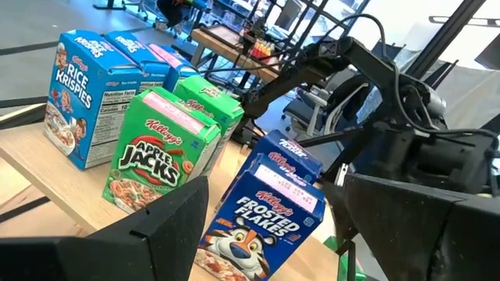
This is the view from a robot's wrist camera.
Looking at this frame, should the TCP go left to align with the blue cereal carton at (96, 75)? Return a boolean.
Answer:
True
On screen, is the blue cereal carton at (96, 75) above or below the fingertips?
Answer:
The blue cereal carton at (96, 75) appears above the fingertips in the image.
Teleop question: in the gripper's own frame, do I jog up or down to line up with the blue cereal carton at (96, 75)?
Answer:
It's up.
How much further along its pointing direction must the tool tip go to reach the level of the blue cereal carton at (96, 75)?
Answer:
13.4 cm ahead.
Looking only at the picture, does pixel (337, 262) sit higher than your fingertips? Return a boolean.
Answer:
False.
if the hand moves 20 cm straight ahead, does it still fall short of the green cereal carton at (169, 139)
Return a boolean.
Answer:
False
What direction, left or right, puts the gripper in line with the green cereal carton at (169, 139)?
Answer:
Left, no doubt.
